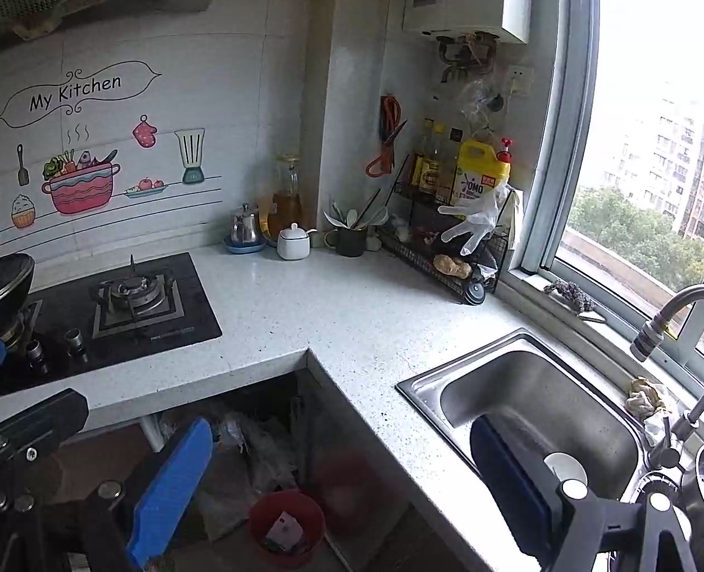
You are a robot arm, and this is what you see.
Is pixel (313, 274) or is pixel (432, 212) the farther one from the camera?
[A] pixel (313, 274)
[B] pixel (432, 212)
B

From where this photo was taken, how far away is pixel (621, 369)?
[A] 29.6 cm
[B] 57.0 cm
B

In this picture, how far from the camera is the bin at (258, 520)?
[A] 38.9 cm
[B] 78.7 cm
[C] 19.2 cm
B

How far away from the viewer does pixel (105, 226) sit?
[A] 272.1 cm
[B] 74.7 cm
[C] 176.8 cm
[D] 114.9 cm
B

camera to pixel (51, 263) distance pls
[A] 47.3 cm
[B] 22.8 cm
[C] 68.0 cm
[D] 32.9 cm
C

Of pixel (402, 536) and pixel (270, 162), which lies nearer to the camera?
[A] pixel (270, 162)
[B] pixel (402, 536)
B

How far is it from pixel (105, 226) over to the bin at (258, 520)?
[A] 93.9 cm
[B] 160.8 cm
A

